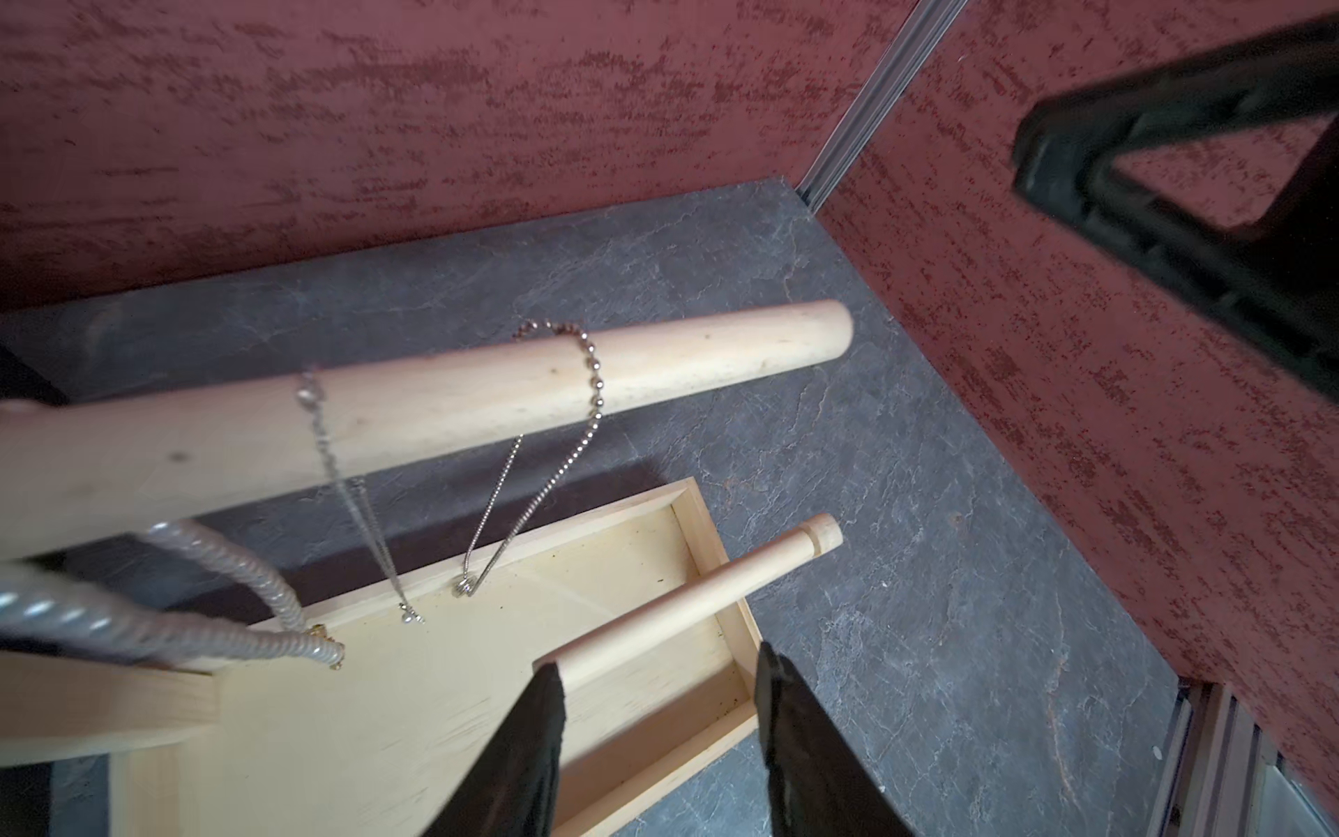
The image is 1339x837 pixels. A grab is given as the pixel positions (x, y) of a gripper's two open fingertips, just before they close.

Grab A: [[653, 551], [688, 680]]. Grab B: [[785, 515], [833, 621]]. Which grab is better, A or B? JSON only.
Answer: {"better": "A", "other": "off_balance"}

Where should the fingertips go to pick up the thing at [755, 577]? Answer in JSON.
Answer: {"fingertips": [[674, 560], [709, 643]]}

